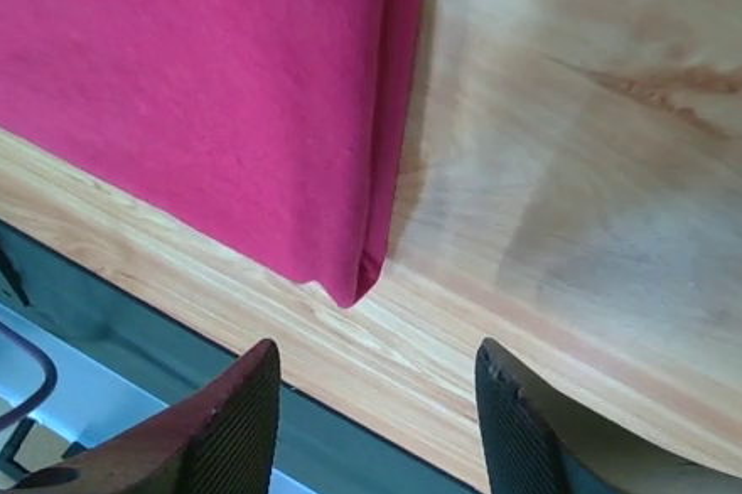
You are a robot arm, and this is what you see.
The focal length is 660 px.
lateral offset of the cloth @ 194,29 from the gripper fingers? Answer in m.
Left: 0.037 m.
What is the depth gap between the gripper fingertips and the cloth @ 194,29, along the approach direction only? Answer in m.
0.038 m.
